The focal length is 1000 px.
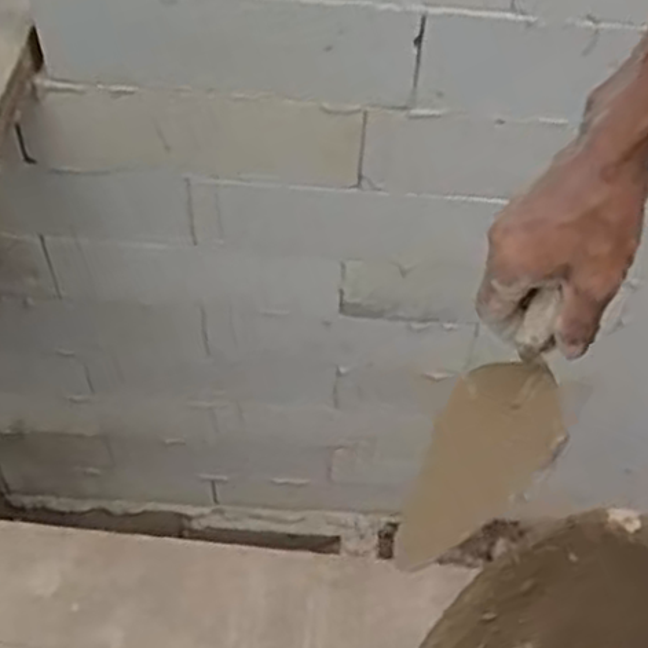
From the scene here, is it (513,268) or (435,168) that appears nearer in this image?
(513,268)

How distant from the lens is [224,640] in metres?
1.02

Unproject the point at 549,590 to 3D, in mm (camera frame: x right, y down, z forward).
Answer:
(182, 215, 793)

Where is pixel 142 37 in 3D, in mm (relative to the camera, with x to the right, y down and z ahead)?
(-294, -465, 1660)

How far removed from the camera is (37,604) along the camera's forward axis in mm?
1040

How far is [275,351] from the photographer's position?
243.1 cm

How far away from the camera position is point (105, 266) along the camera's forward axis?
87.48 inches

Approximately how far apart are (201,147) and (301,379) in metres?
0.80

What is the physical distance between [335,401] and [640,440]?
799 mm

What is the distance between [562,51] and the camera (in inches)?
62.53

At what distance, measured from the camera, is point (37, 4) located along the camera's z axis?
1614 millimetres

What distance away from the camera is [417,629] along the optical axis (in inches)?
40.50

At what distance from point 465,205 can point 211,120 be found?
504 mm

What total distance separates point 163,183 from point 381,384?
2.629ft

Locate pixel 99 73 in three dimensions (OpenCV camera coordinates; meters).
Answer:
(-0.380, -0.425, 1.736)

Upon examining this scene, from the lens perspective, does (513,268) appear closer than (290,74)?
Yes

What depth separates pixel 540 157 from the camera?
5.813ft

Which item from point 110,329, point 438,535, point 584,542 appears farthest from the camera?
point 110,329

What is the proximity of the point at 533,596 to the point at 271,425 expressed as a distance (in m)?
1.86

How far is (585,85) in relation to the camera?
1.65m

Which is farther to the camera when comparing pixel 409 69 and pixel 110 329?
pixel 110 329

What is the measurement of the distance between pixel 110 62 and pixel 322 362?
991 mm

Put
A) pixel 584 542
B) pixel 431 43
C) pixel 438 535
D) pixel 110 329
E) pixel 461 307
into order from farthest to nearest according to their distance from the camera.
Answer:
pixel 110 329
pixel 461 307
pixel 431 43
pixel 584 542
pixel 438 535
